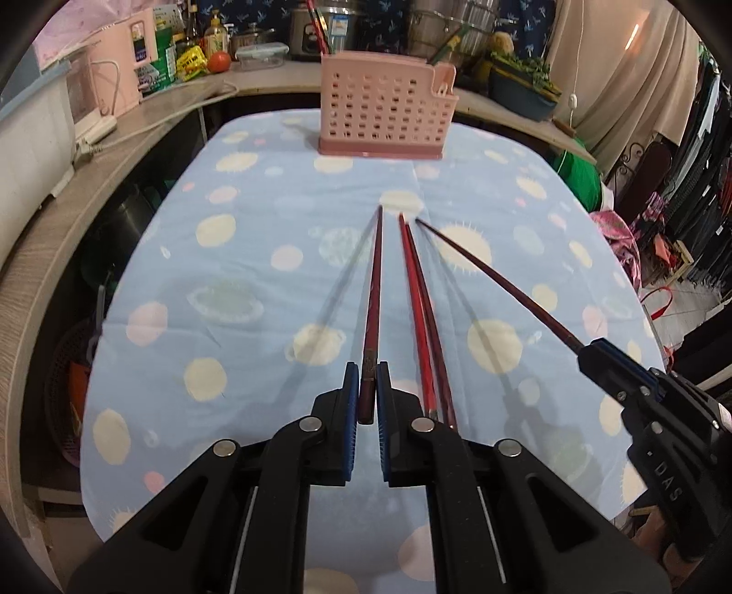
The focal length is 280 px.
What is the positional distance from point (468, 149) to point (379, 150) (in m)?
0.18

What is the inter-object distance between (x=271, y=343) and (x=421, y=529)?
6.85 inches

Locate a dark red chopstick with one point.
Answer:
(373, 293)

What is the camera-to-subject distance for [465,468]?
0.06 m

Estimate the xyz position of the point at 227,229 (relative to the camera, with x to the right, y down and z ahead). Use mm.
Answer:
(-144, -69, 259)

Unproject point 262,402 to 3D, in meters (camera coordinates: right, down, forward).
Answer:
(-0.072, 0.074, 0.176)

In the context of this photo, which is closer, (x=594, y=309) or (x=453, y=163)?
(x=594, y=309)

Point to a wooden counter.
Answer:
(115, 151)

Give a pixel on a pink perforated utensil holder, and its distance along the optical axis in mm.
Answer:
(387, 110), 307 mm

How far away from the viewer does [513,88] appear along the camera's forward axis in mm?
550

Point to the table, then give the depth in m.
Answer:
(229, 283), 0.225 m

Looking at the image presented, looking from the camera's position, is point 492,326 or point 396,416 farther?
point 492,326

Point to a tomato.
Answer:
(218,62)

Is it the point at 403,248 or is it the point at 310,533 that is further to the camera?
the point at 403,248

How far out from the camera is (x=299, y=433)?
0.07 metres

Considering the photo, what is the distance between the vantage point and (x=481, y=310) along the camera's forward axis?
0.24 metres

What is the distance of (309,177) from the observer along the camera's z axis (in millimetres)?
320

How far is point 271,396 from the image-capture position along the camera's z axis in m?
0.18

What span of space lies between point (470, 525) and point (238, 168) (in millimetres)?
407

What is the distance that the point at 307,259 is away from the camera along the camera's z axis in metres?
0.25

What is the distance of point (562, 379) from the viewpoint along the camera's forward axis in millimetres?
207

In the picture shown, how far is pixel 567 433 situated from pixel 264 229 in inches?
13.67
